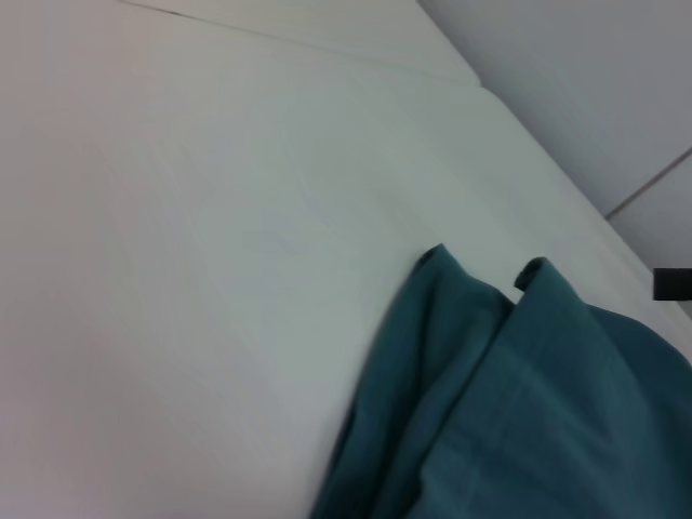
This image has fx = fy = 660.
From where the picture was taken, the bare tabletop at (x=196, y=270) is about 26.5 centimetres away.
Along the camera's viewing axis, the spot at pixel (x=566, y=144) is 75.9 centimetres out.
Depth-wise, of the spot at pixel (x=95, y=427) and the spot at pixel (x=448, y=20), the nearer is the spot at pixel (x=95, y=427).
